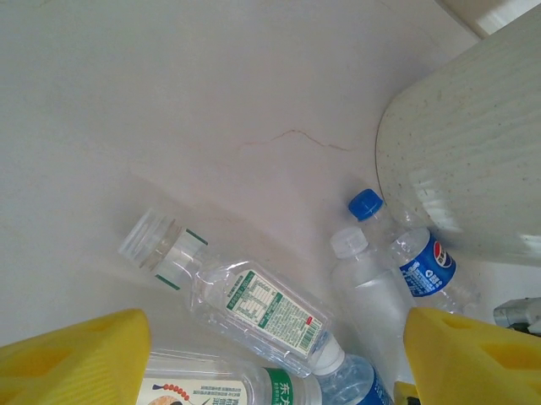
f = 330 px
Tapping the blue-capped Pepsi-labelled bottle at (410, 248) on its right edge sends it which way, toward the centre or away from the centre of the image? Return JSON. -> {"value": "toward the centre"}
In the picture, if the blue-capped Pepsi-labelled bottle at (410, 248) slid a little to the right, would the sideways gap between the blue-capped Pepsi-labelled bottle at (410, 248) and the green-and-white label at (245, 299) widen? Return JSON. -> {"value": "yes"}
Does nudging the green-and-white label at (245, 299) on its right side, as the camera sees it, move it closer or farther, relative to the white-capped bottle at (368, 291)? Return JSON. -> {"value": "farther"}
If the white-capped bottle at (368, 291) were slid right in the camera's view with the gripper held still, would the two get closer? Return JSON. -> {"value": "no"}
